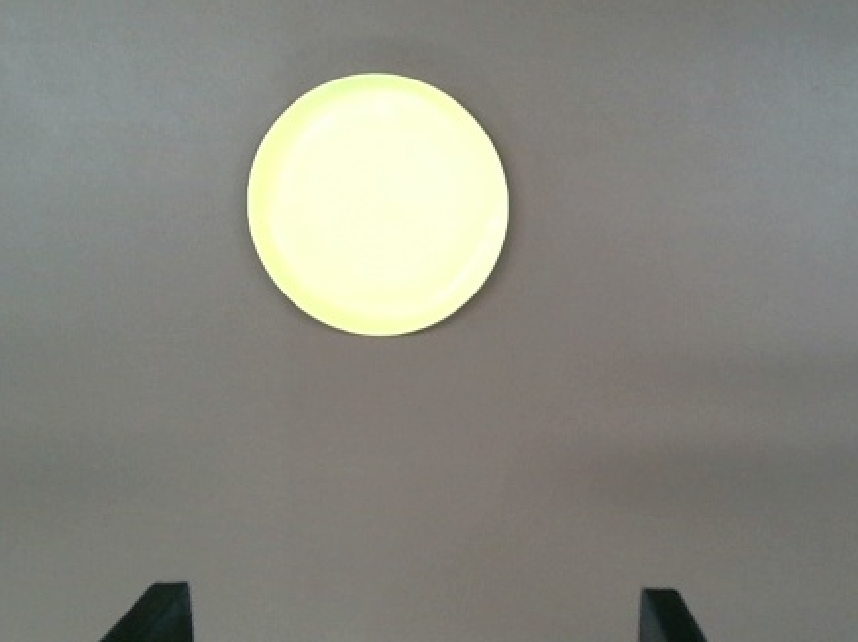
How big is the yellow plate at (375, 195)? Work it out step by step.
Actual size ≈ 18.5 cm
Edge pixels: (285, 111), (469, 296)
Size in the image = √((469 − 285)² + (296 − 111)²) = 261 px
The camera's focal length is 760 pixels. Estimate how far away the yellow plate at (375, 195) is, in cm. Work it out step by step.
Depth = focal length × actual size ÷ size in the image = 760 × 18.5 ÷ 261 = 53.9 cm
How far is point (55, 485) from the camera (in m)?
0.59
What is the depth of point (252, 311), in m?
0.57
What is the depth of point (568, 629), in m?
0.62
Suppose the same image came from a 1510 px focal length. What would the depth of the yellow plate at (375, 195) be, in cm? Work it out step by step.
Depth = focal length × actual size ÷ size in the image = 1510 × 18.5 ÷ 261 = 107.0 cm
